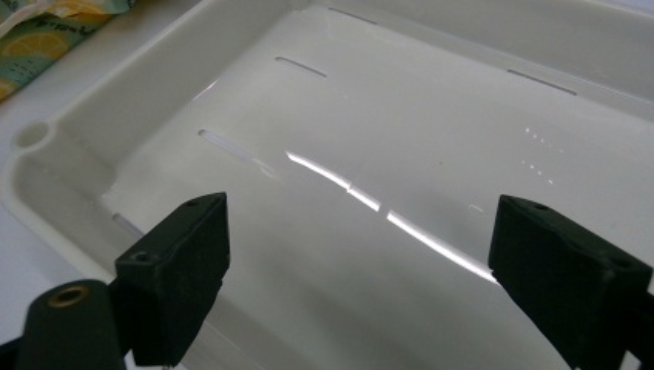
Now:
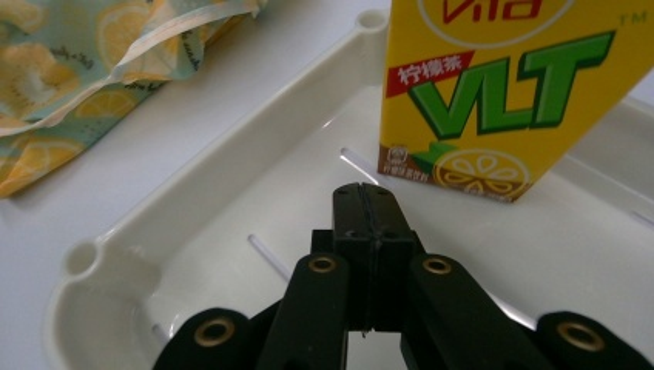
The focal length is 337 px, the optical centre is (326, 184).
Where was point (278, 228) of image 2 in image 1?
[226, 122]
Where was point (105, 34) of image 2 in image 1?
out of view
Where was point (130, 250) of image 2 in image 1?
[82, 137]
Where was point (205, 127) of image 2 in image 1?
hidden
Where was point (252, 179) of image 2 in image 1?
[196, 86]
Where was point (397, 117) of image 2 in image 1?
out of view
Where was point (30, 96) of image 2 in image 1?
out of view
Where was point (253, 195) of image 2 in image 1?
[199, 101]
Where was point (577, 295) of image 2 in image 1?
[477, 126]
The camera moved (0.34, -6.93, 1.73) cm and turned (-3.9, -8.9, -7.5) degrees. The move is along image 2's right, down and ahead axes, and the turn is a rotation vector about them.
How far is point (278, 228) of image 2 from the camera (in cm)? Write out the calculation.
Same point in image 1: (226, 122)
Lens distortion: small
With the camera's turn undone = (226, 122) rotated by (3.9, 8.9, 7.5) degrees = (290, 91)
Parallax in y = 91 − 228 = -137 px
Pixels from centre = 91 − 184 = -93 px
Depth = (focal length × move down − pixels from centre × move ahead) / parallax = (337 × (-6.93) − (-93) × 1.73) / (-137) = (-2335.41 − (-160.89)) / (-137) = -2174.52 / (-137) = 15.9 cm
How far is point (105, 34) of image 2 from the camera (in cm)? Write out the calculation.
Same point in image 1: out of view, so can't triangulate
Depth ≈ 19.0 cm
